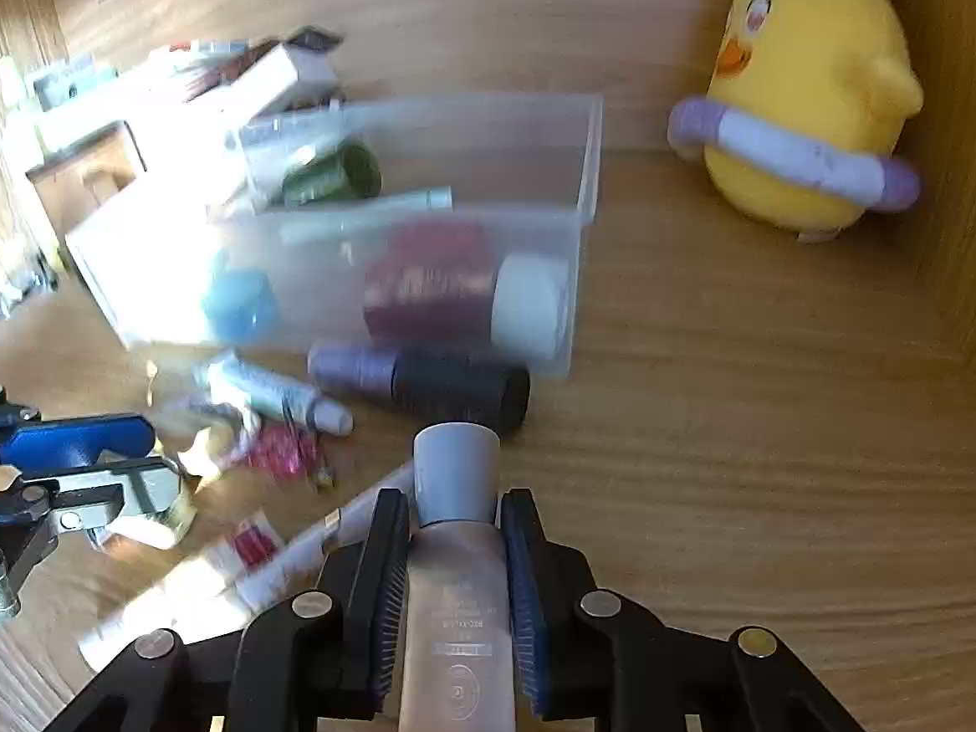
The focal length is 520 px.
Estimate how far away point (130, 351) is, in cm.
26.2
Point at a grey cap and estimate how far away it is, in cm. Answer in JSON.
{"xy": [456, 476], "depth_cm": 11.3}
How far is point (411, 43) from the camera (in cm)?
35.6
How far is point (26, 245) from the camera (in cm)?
41.3
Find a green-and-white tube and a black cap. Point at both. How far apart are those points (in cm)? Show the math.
Green-and-white tube: pixel (275, 394), depth ≈ 19.7 cm
Black cap: pixel (426, 377), depth ≈ 17.7 cm
Gap across the image ≈ 6.1 cm
Depth gap = 19.7 - 17.7 = 2.0 cm
Distance = sqrt(gap across the image^2 + depth gap^2) = sqrt(6.1^2 + 2.0^2) = 6.4 cm
